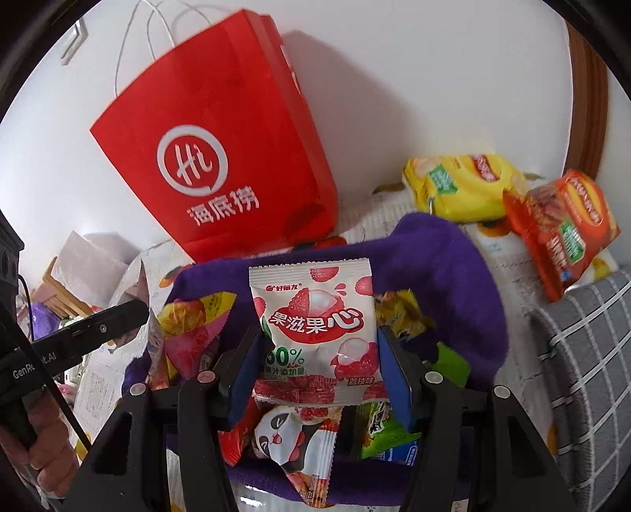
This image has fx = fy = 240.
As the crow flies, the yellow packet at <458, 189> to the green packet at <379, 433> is 9.5 inches.
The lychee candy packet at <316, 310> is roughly 2.0 inches across.
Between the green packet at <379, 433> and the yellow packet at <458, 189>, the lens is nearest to the green packet.
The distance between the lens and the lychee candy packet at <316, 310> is 4.5 inches.
